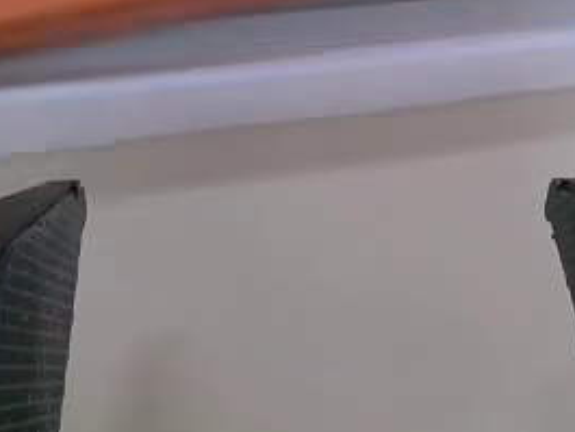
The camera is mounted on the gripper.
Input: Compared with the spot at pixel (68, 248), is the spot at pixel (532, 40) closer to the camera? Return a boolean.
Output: false
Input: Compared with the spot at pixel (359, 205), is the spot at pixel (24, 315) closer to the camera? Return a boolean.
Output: true
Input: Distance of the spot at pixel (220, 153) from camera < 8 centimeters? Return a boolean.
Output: false
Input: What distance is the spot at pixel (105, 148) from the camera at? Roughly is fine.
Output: I'd estimate 14 centimeters.
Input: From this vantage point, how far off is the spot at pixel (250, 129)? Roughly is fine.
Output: Looks like 15 centimeters.
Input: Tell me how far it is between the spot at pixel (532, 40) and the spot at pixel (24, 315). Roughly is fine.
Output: Roughly 12 centimeters in a straight line.
